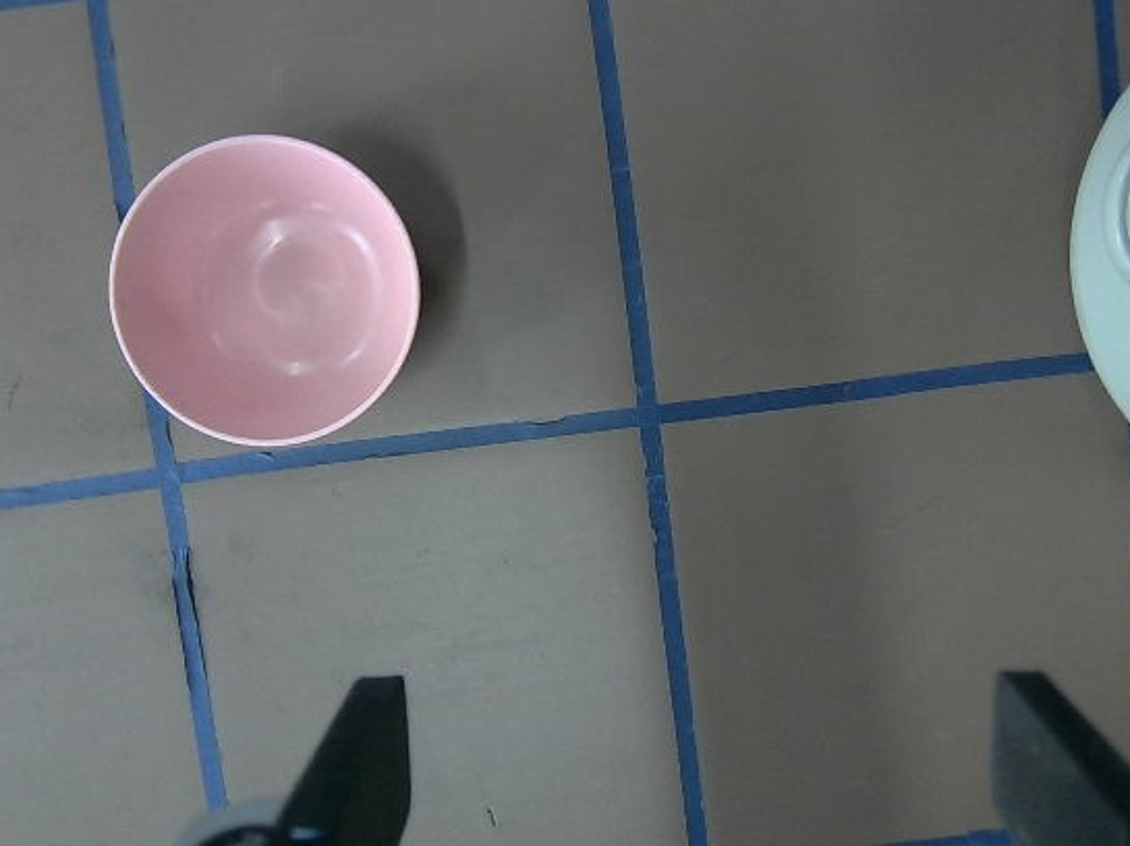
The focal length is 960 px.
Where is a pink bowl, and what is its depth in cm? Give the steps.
Position in the image: (266, 280)
Edge pixels: (264, 135), (264, 444)
Apparent size = 444 - 135 = 309 px
True size ≈ 13.4 cm
Distance from the camera = focal length · true size / apparent size = 960 · 13.4 / 309 = 41.6 cm
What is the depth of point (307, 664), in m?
0.481
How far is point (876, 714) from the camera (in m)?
0.482
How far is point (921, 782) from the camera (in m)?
0.485
